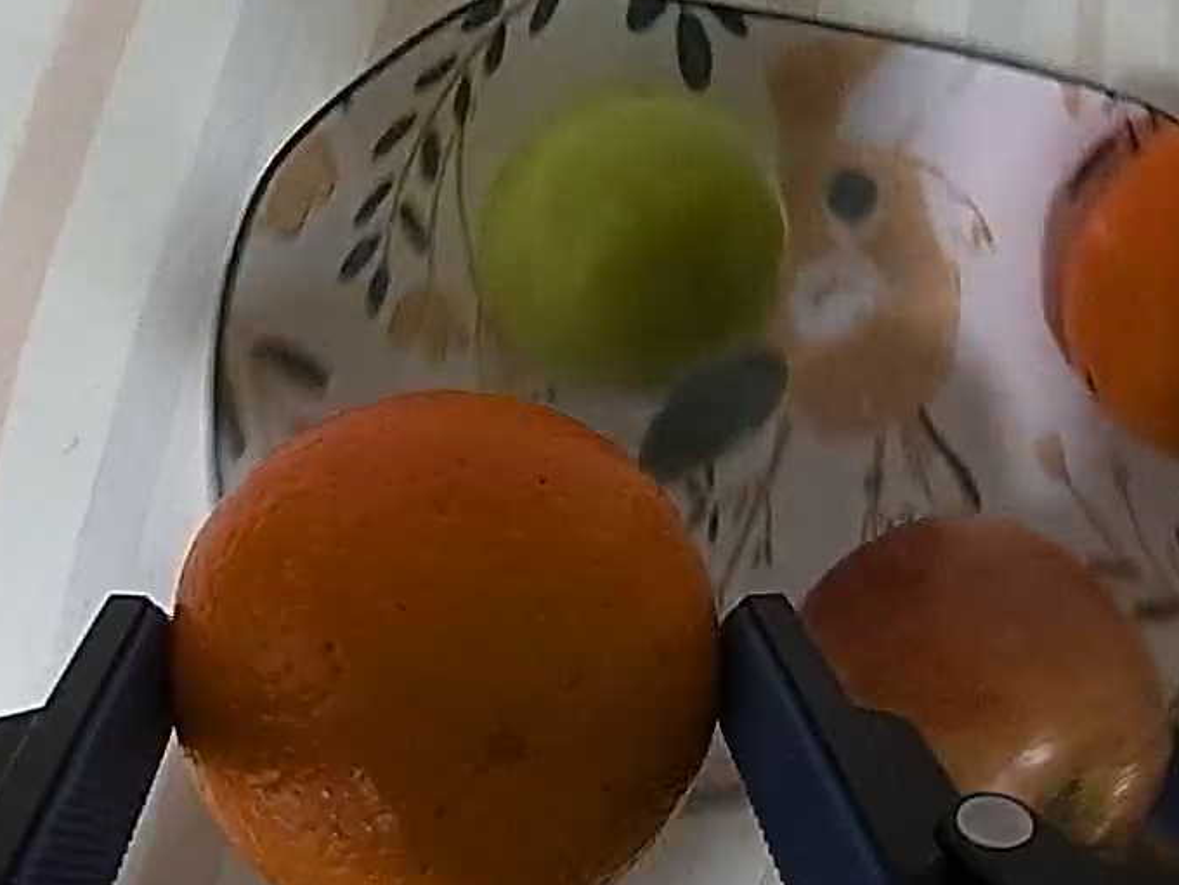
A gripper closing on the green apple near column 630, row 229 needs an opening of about 5.0 cm.
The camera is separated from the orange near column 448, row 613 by 9.8 cm.
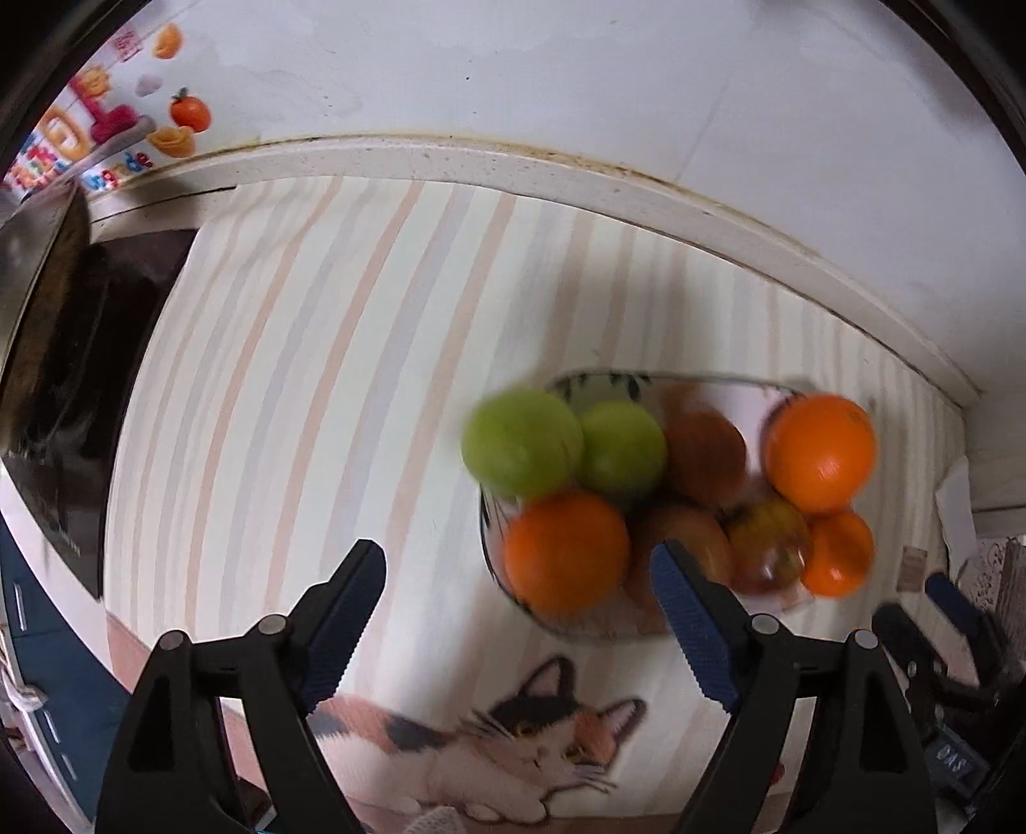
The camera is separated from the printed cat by 20.9 cm.
